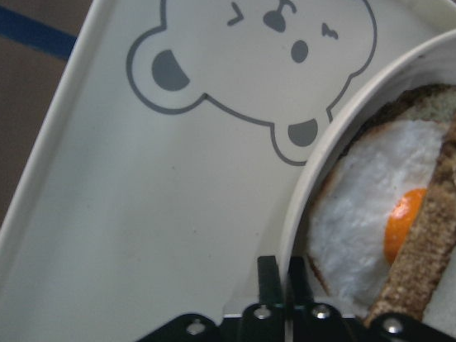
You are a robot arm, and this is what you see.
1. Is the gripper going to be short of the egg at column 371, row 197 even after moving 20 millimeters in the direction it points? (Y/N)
N.
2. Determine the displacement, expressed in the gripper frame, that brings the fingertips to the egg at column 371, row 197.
Right by 40 millimeters; up by 34 millimeters; forward by 9 millimeters.
